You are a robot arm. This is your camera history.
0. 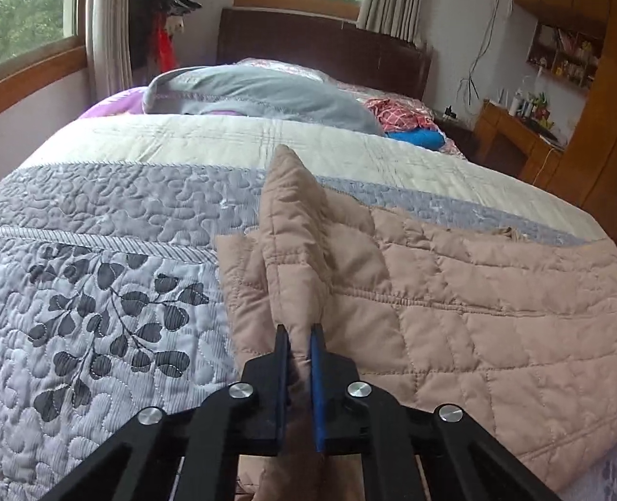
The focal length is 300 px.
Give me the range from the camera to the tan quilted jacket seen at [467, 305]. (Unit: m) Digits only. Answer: 0.194
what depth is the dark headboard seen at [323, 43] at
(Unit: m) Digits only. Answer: 1.961
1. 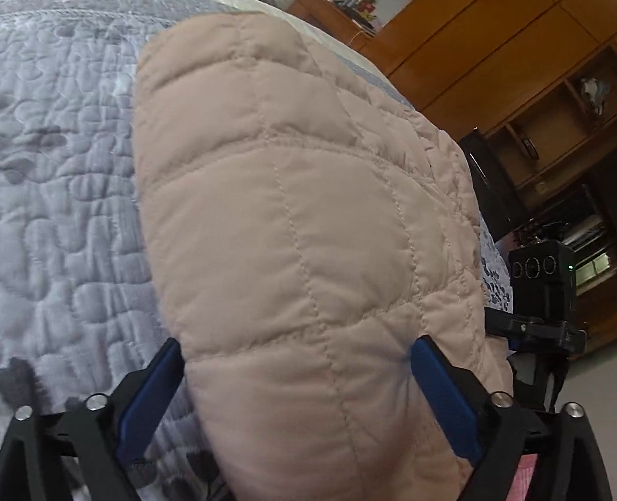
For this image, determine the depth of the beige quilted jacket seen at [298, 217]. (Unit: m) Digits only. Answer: 0.093
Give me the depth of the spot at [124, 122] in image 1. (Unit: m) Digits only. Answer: 0.153
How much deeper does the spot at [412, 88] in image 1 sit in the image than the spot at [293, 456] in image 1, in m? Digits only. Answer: 1.529
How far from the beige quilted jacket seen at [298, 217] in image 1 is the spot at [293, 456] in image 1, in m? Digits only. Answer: 0.076
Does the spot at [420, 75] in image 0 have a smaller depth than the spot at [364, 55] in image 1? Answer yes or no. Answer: no
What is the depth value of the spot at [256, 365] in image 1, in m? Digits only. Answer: 0.080
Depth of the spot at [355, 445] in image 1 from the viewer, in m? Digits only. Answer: 0.085
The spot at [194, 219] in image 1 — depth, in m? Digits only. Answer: 0.090
